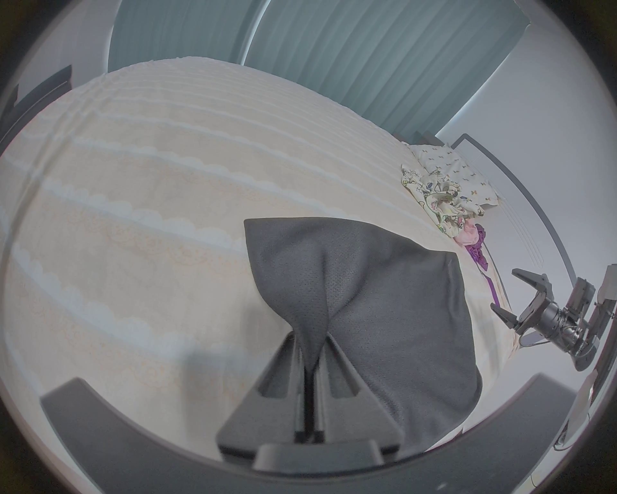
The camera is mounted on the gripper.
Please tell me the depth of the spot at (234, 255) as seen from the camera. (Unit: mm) approx. 115 mm
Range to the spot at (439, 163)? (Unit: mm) approx. 863 mm
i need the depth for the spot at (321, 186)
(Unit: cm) approx. 20.9 cm
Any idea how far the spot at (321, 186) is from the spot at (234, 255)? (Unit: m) approx. 0.145 m
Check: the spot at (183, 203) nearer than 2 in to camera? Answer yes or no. no
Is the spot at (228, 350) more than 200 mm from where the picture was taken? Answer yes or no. no
